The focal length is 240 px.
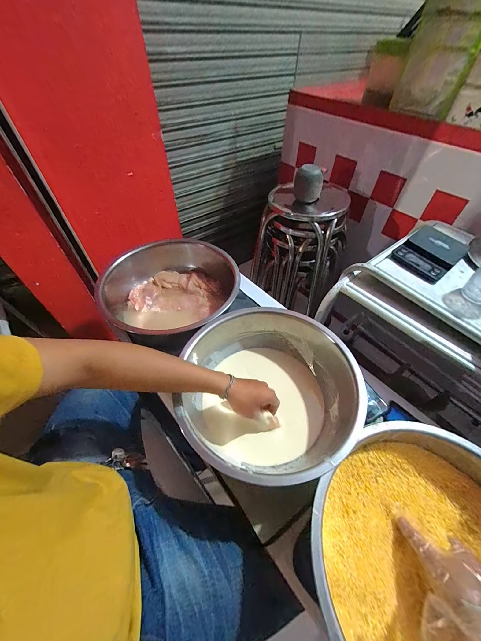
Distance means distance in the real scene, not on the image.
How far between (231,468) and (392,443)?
0.979ft

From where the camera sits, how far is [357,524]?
1.254 ft

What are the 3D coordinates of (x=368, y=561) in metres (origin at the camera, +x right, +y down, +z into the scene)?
(0.193, 0.364, 0.349)

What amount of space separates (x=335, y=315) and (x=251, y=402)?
93.5cm

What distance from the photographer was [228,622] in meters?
0.341

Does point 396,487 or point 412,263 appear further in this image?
point 412,263

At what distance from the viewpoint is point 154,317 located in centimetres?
70.1

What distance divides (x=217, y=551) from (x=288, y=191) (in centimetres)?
101.0

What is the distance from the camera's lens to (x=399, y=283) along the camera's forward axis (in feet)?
1.900

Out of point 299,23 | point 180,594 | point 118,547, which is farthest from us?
point 299,23

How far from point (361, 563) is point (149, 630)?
0.988ft

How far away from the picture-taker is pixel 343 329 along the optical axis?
1.241m

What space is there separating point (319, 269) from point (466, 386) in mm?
769

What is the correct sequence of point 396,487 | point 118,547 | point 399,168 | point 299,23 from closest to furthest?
point 118,547
point 396,487
point 399,168
point 299,23

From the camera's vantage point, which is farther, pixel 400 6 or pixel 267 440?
pixel 400 6

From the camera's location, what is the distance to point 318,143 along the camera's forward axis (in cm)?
102.0

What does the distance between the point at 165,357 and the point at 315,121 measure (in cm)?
111.8

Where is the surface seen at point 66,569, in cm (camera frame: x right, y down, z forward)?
(-18.6, 26.7, 25.6)

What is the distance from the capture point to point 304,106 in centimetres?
98.8

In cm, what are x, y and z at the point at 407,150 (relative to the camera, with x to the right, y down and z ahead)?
(54.3, -55.0, 80.1)

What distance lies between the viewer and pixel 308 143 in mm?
1045

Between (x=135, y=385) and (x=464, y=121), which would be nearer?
(x=135, y=385)

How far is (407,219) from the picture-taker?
0.895 meters
